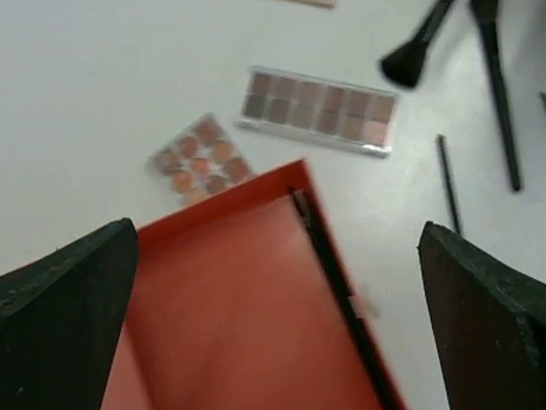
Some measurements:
Q1. Printed on a clear overhead transparency and flipped over, which side of the long brown palette @ (321, 110) would the small palette @ (201, 155) show up on, right or left?
Options: right | left
A1. right

Q2. If the gripper moved right, as seen from its wrist camera, would that carry it toward the small palette @ (201, 155)?
Options: no | yes
A2. no

